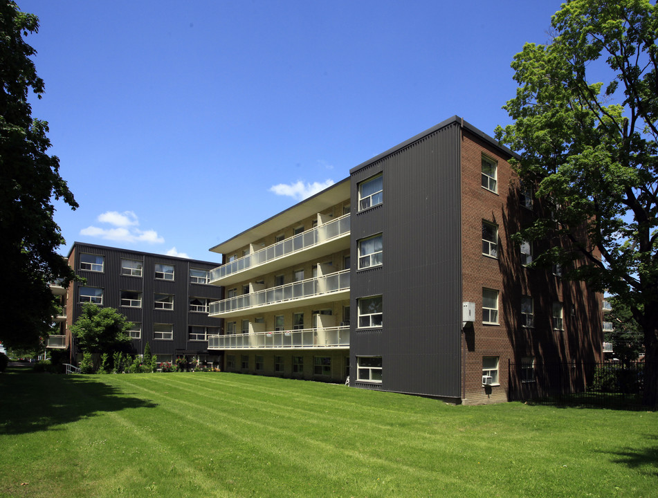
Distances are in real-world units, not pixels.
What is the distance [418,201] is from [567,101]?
7.62 meters

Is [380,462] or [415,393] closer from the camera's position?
[380,462]

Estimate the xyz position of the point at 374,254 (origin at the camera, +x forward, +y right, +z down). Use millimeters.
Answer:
(23688, 2168, 279)

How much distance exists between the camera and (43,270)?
19.4 m

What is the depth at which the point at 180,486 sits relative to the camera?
23.5 feet

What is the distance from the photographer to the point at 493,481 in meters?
7.59

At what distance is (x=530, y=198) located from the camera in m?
24.5

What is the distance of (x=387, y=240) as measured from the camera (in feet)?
74.7

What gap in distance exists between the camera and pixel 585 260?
2839 cm

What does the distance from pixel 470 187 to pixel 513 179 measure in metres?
4.19

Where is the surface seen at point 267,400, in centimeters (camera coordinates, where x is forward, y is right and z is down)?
(1767, -218, 538)

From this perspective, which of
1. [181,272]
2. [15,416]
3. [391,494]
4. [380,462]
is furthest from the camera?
[181,272]

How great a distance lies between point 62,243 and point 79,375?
17664 millimetres

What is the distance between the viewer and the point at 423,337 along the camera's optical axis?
2031 centimetres

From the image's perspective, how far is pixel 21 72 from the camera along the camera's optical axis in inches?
610

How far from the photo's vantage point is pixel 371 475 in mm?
7828

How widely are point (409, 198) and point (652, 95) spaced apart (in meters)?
10.3

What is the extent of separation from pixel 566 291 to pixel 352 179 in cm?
1282

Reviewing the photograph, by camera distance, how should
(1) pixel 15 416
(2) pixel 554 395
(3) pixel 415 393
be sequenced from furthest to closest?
(2) pixel 554 395 → (3) pixel 415 393 → (1) pixel 15 416

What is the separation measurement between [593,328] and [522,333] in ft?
30.5

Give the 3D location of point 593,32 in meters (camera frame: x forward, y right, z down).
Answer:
(19.70, 10.46, -8.54)

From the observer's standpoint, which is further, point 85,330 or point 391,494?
point 85,330

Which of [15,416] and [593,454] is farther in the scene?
[15,416]
